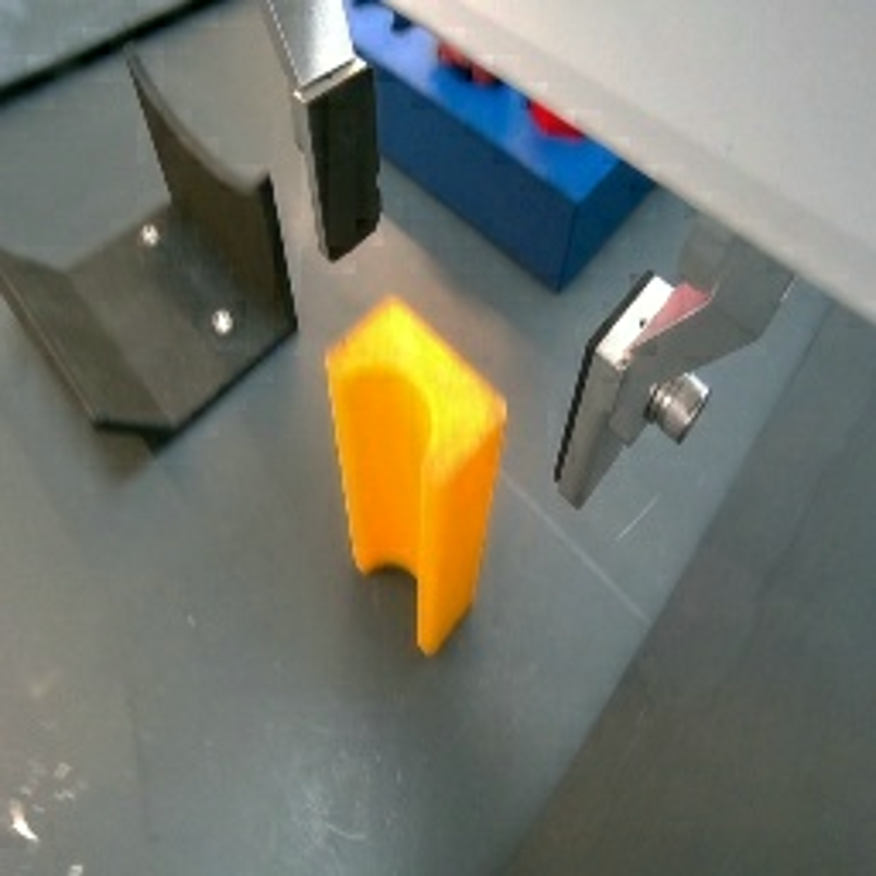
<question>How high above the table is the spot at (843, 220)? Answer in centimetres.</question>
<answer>17.9</answer>
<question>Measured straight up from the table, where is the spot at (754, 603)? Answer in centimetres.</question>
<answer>3.4</answer>
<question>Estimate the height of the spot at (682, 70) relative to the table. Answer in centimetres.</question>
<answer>18.3</answer>
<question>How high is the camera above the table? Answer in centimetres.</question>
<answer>21.7</answer>
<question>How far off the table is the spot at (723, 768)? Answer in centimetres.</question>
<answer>4.4</answer>
